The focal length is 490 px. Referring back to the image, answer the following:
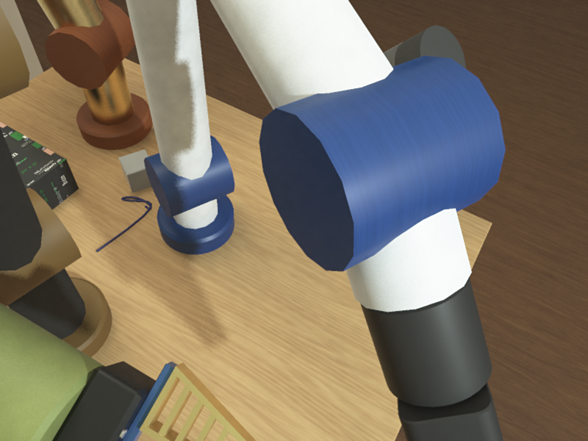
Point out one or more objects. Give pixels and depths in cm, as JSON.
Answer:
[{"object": "cube", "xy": [135, 170], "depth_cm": 74.7}]

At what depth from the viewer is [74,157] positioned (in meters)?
0.815

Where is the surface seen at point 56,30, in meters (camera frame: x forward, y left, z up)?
(0.685, 0.330, 0.264)

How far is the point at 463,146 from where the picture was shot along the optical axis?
0.738 ft

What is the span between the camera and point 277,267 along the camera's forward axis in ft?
2.303

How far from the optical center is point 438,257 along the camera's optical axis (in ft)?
0.781

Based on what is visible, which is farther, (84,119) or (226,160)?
(84,119)

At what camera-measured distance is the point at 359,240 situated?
0.213 m

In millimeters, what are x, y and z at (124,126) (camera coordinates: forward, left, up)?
(818, 282, 157)

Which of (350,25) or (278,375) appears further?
(278,375)

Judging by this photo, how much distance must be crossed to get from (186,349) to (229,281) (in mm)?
111

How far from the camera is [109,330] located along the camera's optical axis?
0.621 metres

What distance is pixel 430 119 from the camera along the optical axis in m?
0.219

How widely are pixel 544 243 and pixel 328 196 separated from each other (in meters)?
1.635

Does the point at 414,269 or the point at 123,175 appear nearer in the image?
the point at 414,269

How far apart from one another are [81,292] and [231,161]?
1.069 feet

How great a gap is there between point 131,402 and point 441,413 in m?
0.162

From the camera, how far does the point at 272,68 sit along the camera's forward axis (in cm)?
24.9
